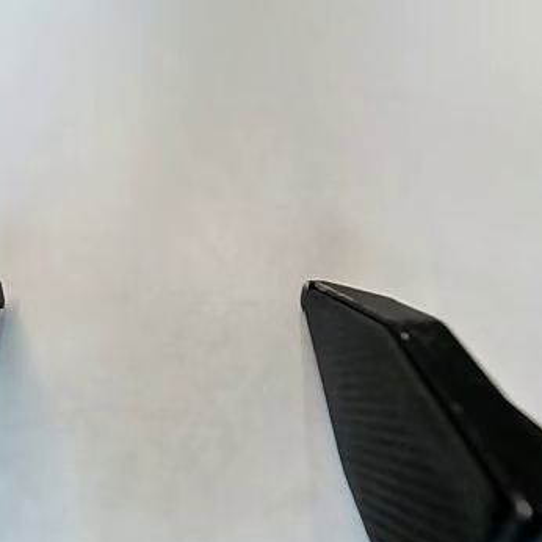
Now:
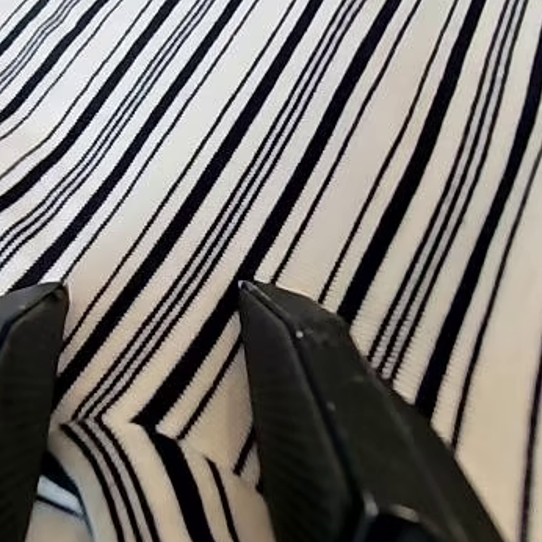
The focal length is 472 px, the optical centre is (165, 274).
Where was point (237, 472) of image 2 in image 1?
moved
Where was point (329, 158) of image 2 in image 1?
moved
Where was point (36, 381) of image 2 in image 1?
on the gripper
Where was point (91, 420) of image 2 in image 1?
moved
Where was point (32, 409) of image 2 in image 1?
on the gripper
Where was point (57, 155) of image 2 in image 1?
moved
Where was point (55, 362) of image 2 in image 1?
on the gripper
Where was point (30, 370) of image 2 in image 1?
on the gripper
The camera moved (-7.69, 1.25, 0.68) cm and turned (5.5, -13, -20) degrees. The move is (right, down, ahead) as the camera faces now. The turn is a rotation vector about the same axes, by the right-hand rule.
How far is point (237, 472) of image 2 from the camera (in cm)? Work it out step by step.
In image 1: it moved, so can't triangulate
Depth by eye: about 8.4 cm
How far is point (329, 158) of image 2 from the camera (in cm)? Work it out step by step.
In image 1: it moved, so can't triangulate
Depth by eye: about 11.6 cm
